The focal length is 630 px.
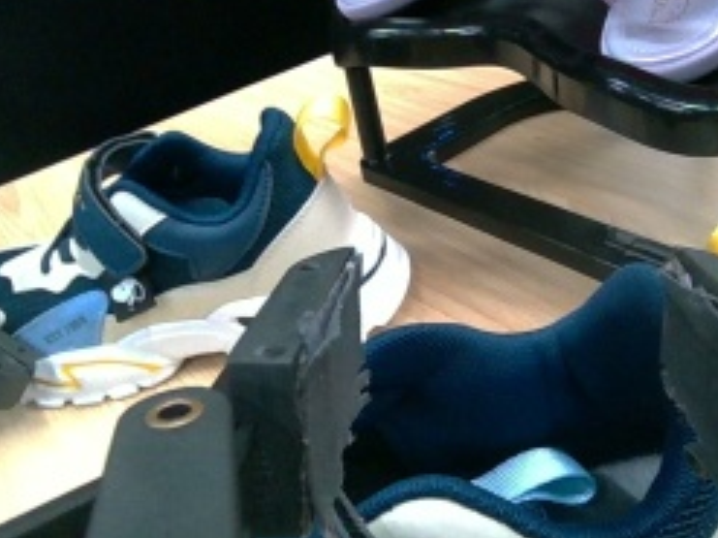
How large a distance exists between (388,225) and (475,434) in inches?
8.52

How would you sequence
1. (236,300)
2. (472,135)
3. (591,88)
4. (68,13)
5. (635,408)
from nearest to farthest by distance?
(635,408) → (591,88) → (236,300) → (472,135) → (68,13)

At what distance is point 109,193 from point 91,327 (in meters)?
0.063

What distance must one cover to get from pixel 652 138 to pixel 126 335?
0.776ft

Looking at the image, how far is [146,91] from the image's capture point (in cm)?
122.5

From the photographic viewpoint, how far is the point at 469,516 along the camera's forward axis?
11.5 cm

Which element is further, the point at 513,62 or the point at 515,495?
the point at 513,62

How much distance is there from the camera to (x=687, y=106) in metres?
0.200

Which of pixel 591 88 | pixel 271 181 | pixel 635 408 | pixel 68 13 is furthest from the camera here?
pixel 68 13

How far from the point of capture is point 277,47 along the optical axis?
1.317 meters

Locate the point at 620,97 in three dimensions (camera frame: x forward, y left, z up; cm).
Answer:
(21.7, -9.5, 6.2)

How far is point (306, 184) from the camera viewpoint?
0.881 ft

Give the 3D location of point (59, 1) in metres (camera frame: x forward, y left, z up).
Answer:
(1.108, 0.483, 0.439)

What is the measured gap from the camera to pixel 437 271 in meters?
0.329

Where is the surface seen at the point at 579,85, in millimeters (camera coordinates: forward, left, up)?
(233, -85, 71)

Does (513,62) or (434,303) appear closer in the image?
(513,62)

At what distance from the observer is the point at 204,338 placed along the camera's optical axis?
29.5 centimetres

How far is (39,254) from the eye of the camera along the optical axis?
12.47 inches

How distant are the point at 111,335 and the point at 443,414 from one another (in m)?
0.186

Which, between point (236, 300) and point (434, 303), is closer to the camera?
point (236, 300)

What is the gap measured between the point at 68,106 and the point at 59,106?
0.013 meters

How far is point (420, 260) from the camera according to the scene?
13.41 inches

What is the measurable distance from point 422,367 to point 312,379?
0.086 metres
